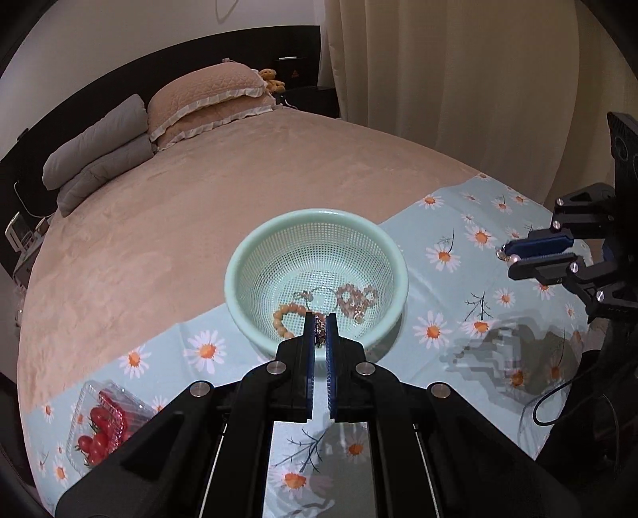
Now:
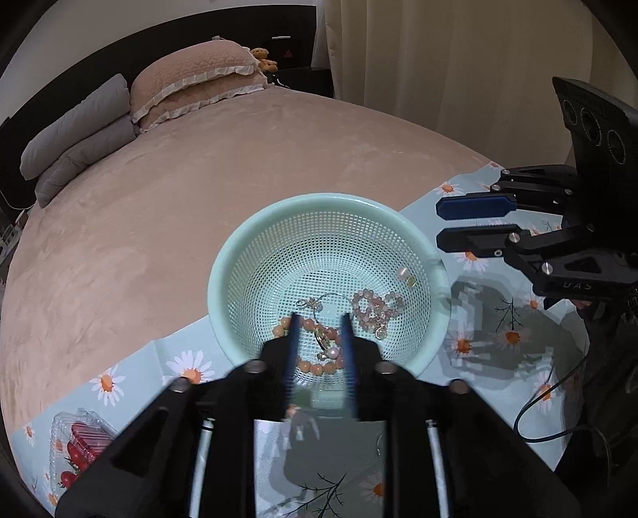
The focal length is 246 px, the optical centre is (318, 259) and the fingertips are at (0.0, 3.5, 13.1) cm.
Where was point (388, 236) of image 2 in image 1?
[368, 244]
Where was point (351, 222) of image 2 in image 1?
[339, 232]
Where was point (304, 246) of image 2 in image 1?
[301, 251]
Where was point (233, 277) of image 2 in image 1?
[243, 274]
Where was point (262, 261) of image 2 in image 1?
[267, 262]
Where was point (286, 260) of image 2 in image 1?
[286, 262]
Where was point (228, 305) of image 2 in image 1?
[240, 296]
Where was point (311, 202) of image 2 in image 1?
[308, 216]
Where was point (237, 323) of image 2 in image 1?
[247, 309]
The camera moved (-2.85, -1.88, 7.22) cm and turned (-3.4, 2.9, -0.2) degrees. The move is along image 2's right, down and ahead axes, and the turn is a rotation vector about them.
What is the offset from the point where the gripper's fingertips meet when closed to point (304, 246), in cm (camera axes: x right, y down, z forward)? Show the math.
In image 1: (301, 251)
Lens distortion: small
Without the rotation = (301, 251) rotated by (3.4, -2.9, 0.2) degrees = (288, 236)
Disparity in x = 288 - 304 = -16 px
Pixels from centre = 288 - 318 = -30 px
Depth = (focal length * move right - pixels from centre * move ahead) / disparity = (246 * (-2.85) - (-30) * 7.22) / (-16) = (-701.1 - (-216.6)) / (-16) = -484.5 / (-16) = 30.3 cm
Right of the camera = (x - centre x) * depth / focal length = (304 - 318) * 30.3 / 246 = -1.7 cm
Down from the camera = (y - centre y) * depth / focal length = (246 - 259) * 30.3 / 246 = -1.6 cm
From the fingertips = (right, down, depth) - fingertips = (-1.7, -1.6, 30.3) - (0.0, 3.5, 13.1) = (-1.7, -5.1, 17.2) cm
Between the fingers? no
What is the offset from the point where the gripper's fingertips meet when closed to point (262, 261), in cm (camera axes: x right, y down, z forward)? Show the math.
In image 1: (267, 262)
Lens distortion: small
Without the rotation = (267, 262) rotated by (3.4, -2.9, 0.2) degrees = (254, 247)
Disparity in y = 247 - 261 = -14 px
Pixels from centre = 247 - 259 = -12 px
Depth = (focal length * move down - pixels from centre * move ahead) / disparity = (246 * (-1.88) - (-12) * 7.22) / (-14) = (-462.48 - (-86.64)) / (-14) = -375.84 / (-14) = 26.8 cm
Right of the camera = (x - centre x) * depth / focal length = (262 - 318) * 26.8 / 246 = -6.1 cm
Down from the camera = (y - centre y) * depth / focal length = (261 - 259) * 26.8 / 246 = 0.2 cm
From the fingertips = (right, down, depth) - fingertips = (-6.1, 0.2, 26.8) - (0.0, 3.5, 13.1) = (-6.1, -3.3, 13.7) cm
Between the fingers? no
